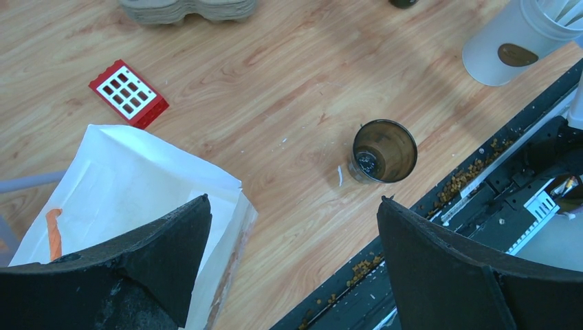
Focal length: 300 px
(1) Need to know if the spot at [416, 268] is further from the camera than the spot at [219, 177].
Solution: Nope
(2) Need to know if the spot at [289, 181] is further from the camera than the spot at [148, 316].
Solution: Yep
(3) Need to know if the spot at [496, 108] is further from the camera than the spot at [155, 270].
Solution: Yep
